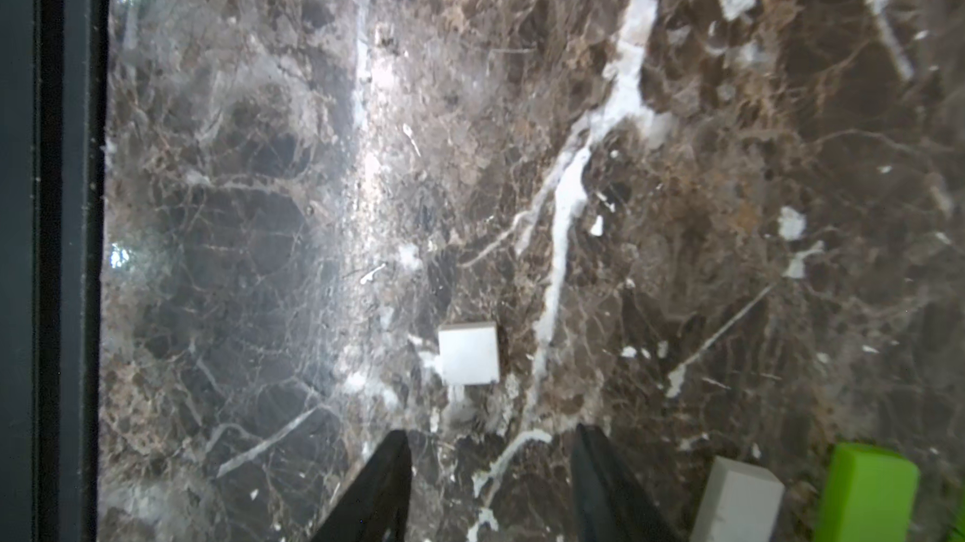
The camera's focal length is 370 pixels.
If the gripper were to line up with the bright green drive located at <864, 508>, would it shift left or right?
Should be right.
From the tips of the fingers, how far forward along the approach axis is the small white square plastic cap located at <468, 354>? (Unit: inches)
I'd say 0.9 inches.
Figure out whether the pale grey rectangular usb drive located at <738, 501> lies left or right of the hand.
Right!
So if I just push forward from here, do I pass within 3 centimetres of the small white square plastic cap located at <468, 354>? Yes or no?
yes
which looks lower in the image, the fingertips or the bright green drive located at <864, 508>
In the image, the bright green drive located at <864, 508> appears lower than the fingertips.
